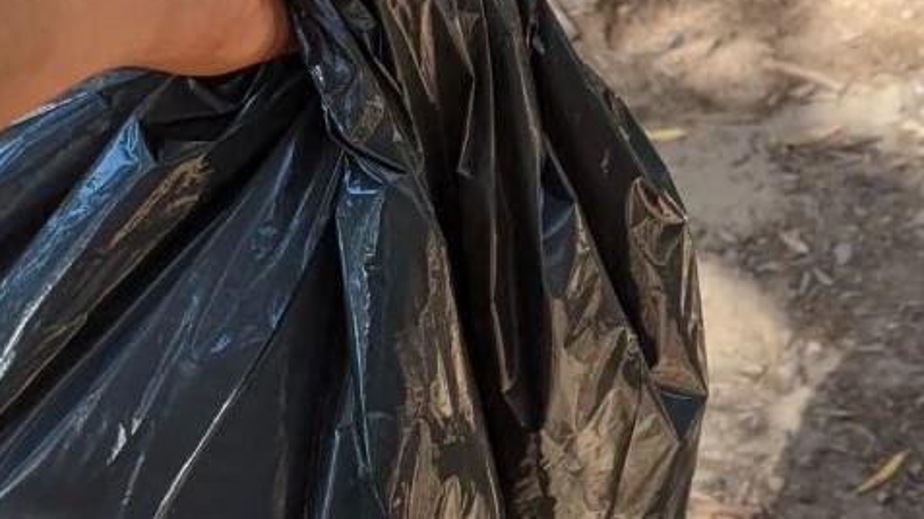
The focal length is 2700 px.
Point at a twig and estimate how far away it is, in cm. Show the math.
Location: (806, 74)
Edges: (766, 62), (843, 88)
Size in the image = √((843 − 766)² + (88 − 62)²) = 81 px
Physical size ≈ 6.0 cm
Distance from the camera = focal length × physical size ÷ size in the image = 2700 × 6.0 ÷ 81 = 200.0 cm
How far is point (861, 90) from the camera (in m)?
1.960
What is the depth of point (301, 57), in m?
1.227
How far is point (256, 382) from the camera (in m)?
1.178
